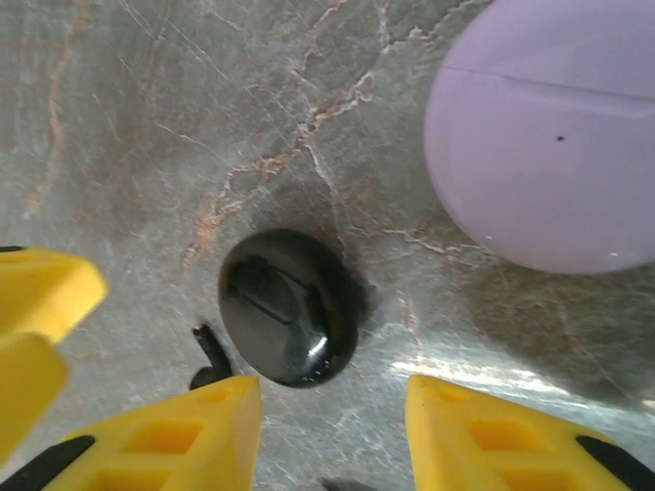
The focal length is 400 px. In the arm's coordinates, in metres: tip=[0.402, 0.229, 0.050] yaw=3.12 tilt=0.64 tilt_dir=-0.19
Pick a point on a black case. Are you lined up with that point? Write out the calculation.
Black case: at (290, 305)
Spot straight below the gripper: (393, 335)
Gap right in the image ≈ -0.020 m
Gap up in the image ≈ 0.013 m
Image right, in the arm's axes = (cos(yaw), sin(yaw)) = (cos(3.12), sin(3.12)) = (-1.000, 0.022)
Image up, in the arm's axes = (-sin(yaw), cos(yaw)) = (-0.022, -1.000)
Move = gap right × image right + gap up × image up = -0.020 × (-1.000, 0.022) + 0.013 × (-0.022, -1.000) = (0.020, -0.013) m
Target = tip + move = (0.402, 0.229) + (0.020, -0.013) = (0.422, 0.216) m
Length of the move = √(0.020² + (-0.013)²) = 0.024 m
Lined up (within 0.02 m)? 0.024 ≥ 0.02, so no
